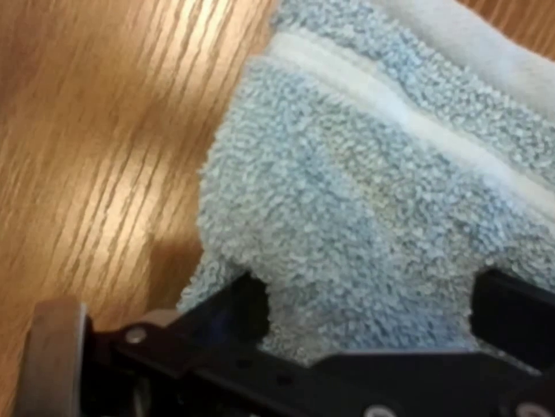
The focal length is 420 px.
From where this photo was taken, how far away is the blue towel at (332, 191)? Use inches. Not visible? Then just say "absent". Around 5.1 inches
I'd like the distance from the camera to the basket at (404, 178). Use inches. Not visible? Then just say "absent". absent
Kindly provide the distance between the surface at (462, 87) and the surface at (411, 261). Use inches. Around 2.2 inches
